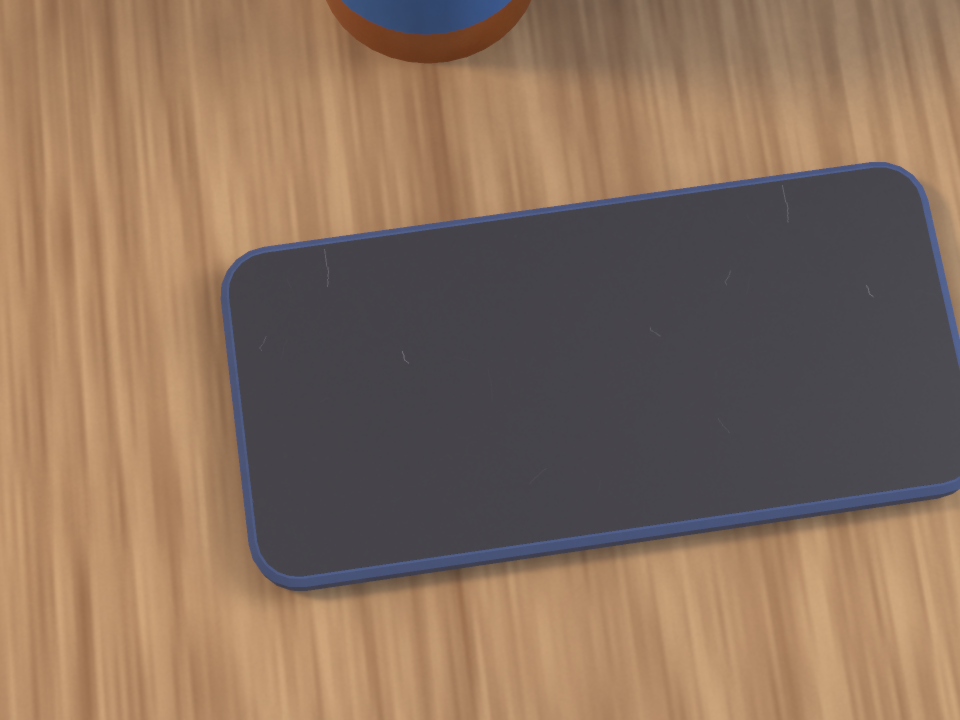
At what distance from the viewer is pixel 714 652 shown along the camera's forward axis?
0.385 meters

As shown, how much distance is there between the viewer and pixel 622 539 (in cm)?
38.5

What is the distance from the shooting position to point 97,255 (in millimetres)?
409

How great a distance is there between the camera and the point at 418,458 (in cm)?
38.8

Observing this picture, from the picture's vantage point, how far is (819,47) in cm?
42.2

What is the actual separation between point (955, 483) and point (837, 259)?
0.054 metres

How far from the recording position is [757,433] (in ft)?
1.276

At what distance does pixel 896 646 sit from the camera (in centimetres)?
38.5

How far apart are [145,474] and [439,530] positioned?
65mm

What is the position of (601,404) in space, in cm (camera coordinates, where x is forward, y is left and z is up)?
(39.1, -2.5, -0.9)

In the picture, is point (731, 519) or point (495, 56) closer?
point (731, 519)

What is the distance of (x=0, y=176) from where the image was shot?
0.414m

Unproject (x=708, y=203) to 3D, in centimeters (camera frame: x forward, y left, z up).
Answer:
(40.3, -4.9, 3.4)

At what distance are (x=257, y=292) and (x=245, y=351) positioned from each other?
0.044ft

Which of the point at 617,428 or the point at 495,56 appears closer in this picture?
the point at 617,428

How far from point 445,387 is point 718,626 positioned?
7.5 centimetres
